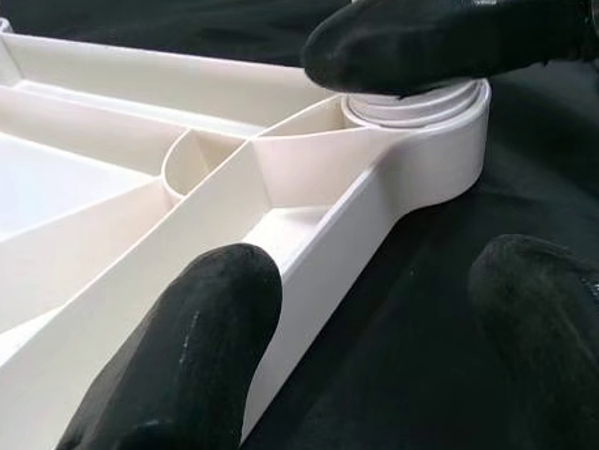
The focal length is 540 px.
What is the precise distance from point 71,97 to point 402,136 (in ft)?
0.647

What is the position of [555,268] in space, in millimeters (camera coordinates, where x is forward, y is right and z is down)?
(76, 37, 6)

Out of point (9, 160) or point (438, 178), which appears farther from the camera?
point (9, 160)

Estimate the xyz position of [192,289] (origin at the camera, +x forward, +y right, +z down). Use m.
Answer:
(0.079, -0.016, 0.010)

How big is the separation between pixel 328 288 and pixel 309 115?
68 mm

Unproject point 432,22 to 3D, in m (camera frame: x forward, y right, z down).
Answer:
(0.137, 0.035, -0.053)

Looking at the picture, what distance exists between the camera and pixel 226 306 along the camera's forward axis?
0.247 feet

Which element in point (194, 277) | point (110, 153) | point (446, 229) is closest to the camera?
point (194, 277)

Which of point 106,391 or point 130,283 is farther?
point 130,283

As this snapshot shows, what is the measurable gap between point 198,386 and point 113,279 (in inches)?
3.72

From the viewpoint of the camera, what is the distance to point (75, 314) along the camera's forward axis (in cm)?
13.9

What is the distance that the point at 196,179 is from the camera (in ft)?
0.675

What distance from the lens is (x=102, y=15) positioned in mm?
378

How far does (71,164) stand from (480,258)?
0.668 ft

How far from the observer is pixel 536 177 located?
0.618 ft

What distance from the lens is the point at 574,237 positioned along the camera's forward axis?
16.8cm

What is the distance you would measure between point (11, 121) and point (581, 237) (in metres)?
0.262

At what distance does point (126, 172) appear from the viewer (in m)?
0.231

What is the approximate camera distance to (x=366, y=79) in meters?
0.157

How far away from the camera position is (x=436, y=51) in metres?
0.142

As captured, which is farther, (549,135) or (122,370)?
(549,135)

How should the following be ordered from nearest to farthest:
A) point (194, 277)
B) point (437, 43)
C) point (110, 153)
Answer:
1. point (194, 277)
2. point (437, 43)
3. point (110, 153)

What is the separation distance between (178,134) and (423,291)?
0.373ft
